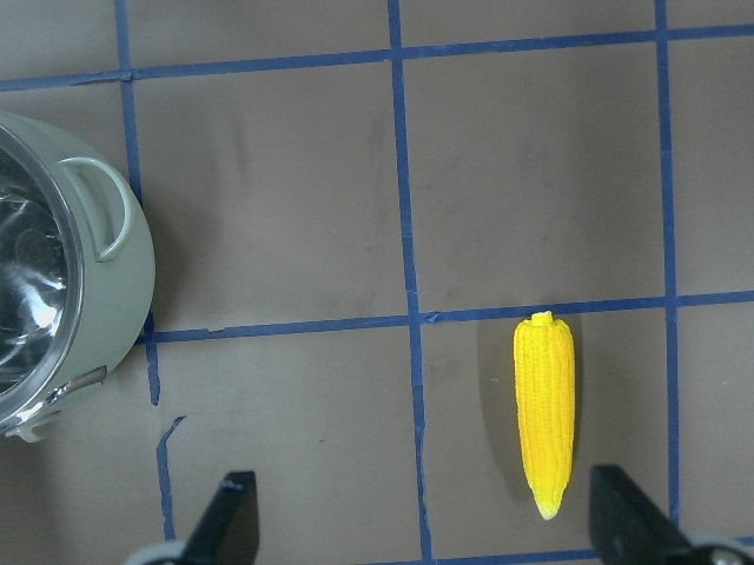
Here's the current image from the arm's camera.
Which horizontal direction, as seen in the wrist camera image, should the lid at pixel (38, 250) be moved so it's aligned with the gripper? right
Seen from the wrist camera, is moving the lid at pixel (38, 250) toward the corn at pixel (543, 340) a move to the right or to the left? right
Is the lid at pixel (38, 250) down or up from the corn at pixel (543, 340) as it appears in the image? up
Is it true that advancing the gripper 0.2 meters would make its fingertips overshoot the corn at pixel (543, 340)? no
